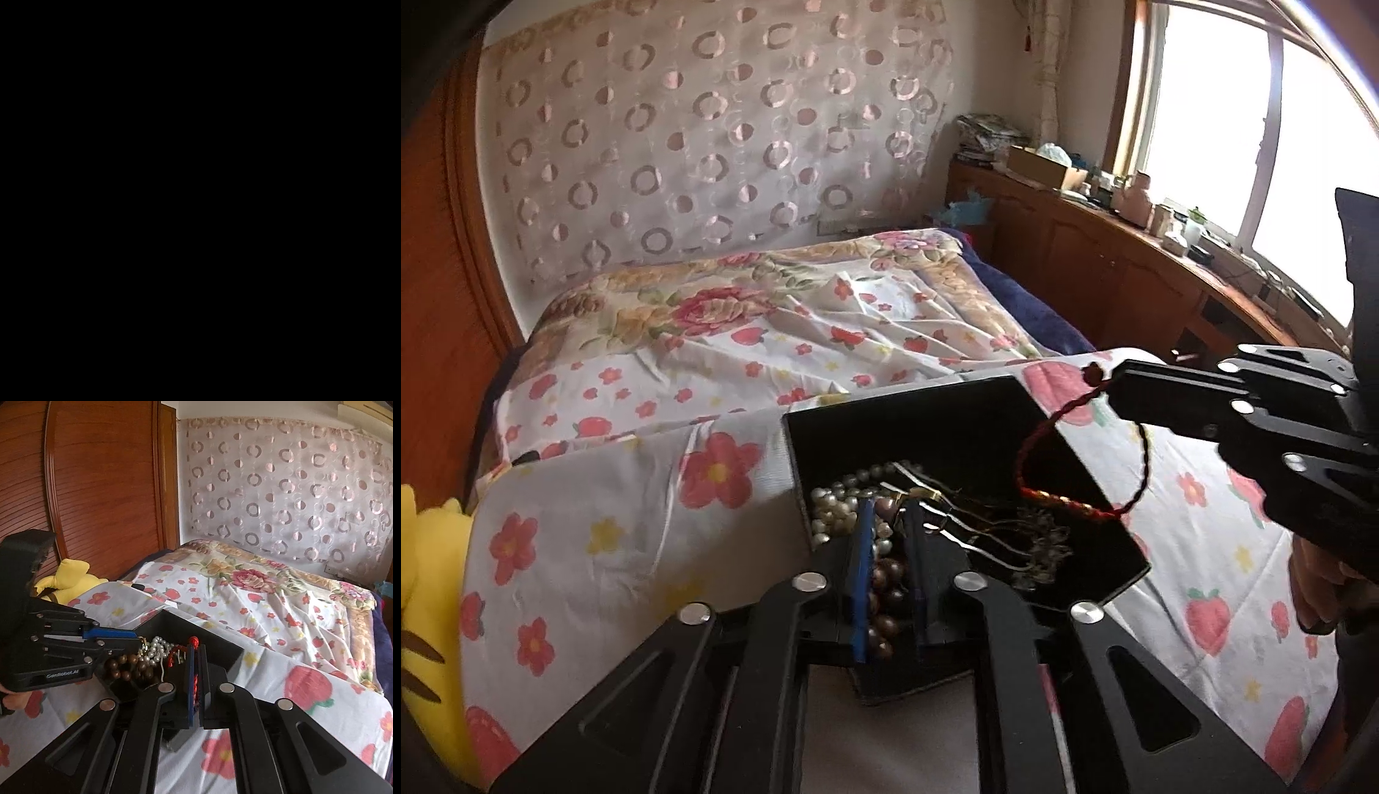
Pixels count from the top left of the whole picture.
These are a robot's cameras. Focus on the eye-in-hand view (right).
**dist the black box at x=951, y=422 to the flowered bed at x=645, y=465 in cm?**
19.2 cm

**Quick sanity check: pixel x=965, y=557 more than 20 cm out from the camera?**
no

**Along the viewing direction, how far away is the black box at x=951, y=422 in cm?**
19.9 cm

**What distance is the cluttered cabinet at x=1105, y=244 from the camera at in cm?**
116.6 cm

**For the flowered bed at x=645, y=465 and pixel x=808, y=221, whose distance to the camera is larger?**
pixel x=808, y=221

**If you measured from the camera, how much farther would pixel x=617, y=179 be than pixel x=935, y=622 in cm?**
104.2 cm

